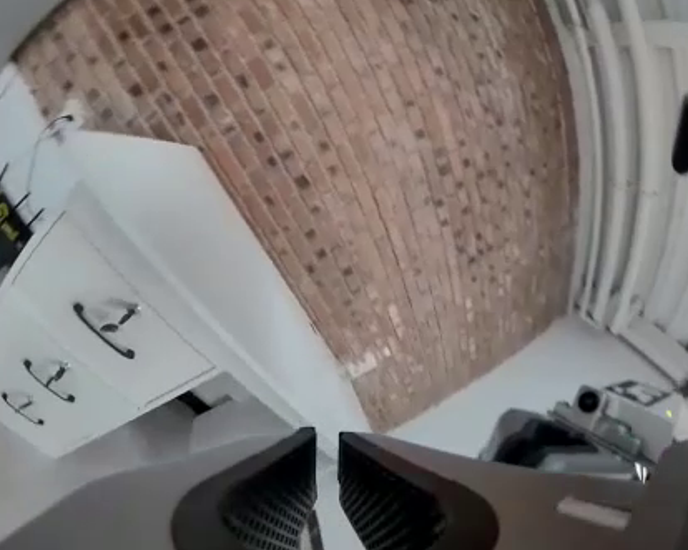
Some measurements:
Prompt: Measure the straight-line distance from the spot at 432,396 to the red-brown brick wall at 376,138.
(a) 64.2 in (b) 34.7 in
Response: (a) 64.2 in

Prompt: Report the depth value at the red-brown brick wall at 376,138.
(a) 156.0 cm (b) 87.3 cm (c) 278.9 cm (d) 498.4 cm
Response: (b) 87.3 cm

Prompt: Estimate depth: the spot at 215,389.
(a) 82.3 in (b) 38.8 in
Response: (b) 38.8 in

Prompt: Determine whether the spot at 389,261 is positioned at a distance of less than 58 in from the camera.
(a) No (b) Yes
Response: (b) Yes

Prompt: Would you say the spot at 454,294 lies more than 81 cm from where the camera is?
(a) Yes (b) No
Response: (a) Yes

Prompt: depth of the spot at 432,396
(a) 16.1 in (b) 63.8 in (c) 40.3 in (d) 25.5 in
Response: (b) 63.8 in

